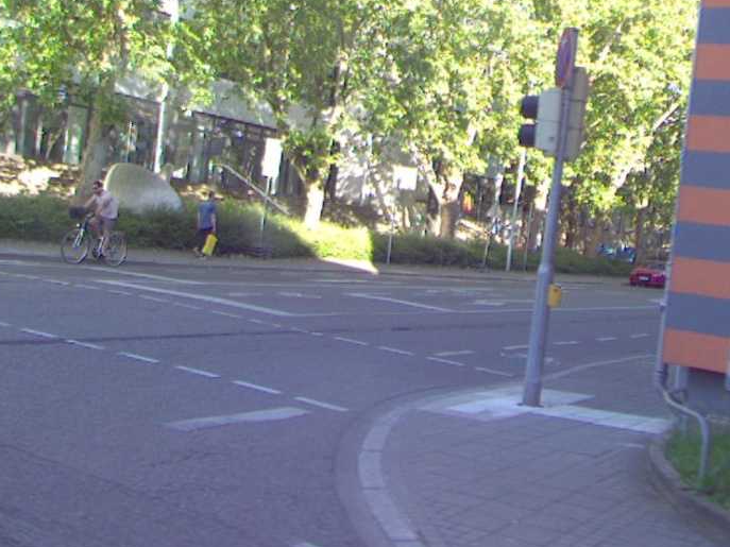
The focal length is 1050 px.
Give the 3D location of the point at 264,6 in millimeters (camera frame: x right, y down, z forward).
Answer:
(-3198, -8231, 33357)

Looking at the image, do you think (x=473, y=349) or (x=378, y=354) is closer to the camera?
(x=378, y=354)

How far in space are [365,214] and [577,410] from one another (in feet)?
140

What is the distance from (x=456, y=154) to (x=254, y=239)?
1274 centimetres

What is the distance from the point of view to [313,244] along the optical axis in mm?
34484

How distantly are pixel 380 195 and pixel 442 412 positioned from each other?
4508 centimetres

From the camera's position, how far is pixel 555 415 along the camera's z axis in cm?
974

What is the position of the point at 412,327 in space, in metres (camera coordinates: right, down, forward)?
(0.80, 0.83, 17.03)

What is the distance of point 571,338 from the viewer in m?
18.6

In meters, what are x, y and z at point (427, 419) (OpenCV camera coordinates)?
(0.54, 1.18, 8.89)

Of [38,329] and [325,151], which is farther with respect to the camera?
[325,151]

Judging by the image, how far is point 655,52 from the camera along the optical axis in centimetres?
4634

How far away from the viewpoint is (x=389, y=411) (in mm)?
9253

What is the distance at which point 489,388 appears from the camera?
11502 millimetres

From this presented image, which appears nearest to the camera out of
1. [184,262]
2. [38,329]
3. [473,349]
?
[38,329]

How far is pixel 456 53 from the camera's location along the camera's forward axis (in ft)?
148

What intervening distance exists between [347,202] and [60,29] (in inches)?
1163

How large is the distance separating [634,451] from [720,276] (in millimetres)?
1520

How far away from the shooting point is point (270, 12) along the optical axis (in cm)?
3338

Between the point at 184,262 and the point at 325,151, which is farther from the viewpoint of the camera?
the point at 325,151

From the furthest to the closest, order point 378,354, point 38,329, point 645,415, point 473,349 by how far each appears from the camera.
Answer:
point 473,349, point 378,354, point 38,329, point 645,415

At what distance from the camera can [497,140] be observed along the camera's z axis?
159 feet

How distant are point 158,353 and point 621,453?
484 cm
